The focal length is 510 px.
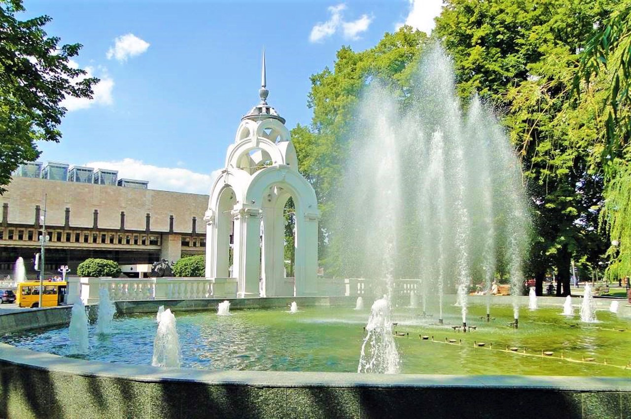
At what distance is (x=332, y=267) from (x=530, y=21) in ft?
55.8

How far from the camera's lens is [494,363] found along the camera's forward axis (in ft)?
26.1

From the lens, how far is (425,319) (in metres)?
15.4

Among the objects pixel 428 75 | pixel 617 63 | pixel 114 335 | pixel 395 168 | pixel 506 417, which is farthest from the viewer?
pixel 428 75

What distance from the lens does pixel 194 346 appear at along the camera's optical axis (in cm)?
942

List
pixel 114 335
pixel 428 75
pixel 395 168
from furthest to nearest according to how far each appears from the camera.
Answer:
pixel 428 75 → pixel 395 168 → pixel 114 335

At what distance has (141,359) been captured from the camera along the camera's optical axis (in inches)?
315

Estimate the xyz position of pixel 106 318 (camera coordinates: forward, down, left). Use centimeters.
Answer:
(1278, 271, 522)

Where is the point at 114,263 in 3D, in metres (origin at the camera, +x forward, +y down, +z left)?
(37.69, 3.97, 14.76)

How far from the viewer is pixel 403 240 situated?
26.9m

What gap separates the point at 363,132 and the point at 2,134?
18338 mm

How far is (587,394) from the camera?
160 inches

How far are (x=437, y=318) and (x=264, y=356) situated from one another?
28.3ft

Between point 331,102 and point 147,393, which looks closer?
point 147,393

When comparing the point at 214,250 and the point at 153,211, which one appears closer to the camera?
the point at 214,250

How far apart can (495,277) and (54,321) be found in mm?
22285

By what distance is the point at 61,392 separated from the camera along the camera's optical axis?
14.8 feet

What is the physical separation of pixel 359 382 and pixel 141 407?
1.82 metres

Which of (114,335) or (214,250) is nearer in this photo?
(114,335)

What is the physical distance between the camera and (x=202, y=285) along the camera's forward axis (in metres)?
18.9

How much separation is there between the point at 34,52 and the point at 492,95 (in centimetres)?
2214

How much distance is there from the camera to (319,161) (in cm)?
3012

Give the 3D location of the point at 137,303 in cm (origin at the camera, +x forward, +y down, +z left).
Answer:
(1577, 290, 548)
